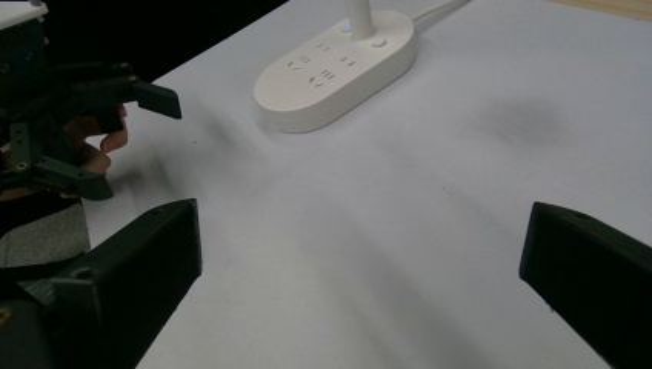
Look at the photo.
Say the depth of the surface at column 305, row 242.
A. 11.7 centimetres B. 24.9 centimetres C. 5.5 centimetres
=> B
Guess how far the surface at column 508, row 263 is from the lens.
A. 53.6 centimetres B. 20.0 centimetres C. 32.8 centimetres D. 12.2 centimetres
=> B
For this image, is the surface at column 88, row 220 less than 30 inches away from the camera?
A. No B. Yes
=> B
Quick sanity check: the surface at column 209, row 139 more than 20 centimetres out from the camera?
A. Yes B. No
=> A
